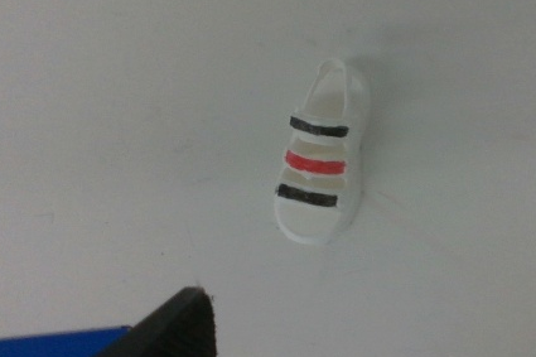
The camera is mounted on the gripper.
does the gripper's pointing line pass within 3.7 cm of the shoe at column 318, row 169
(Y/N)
N
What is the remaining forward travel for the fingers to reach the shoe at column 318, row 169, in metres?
0.241
